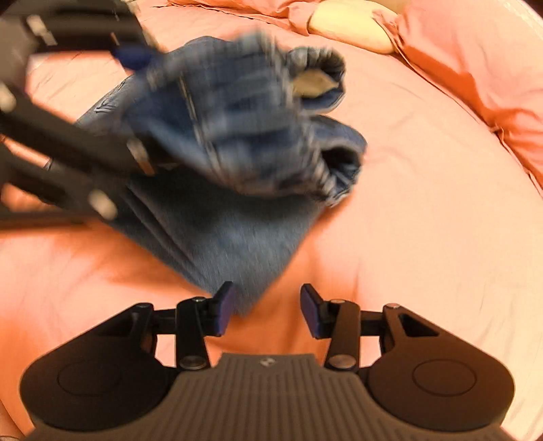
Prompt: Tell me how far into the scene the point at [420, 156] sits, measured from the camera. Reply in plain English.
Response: The distance between the lens and the point at [420, 156] is 26 centimeters.

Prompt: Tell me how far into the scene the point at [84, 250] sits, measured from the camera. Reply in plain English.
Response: The distance between the lens and the point at [84, 250] is 20 centimeters.

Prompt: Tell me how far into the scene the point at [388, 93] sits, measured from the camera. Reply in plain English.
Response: The distance between the lens and the point at [388, 93] is 32 centimeters.

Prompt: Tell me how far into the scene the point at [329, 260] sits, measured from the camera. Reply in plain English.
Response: The distance between the lens and the point at [329, 260] is 21 centimeters.

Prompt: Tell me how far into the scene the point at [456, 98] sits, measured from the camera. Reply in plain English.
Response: The distance between the lens and the point at [456, 98] is 34 centimeters.

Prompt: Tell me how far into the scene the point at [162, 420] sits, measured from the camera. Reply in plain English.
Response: The distance between the lens and the point at [162, 420] is 3 centimeters.

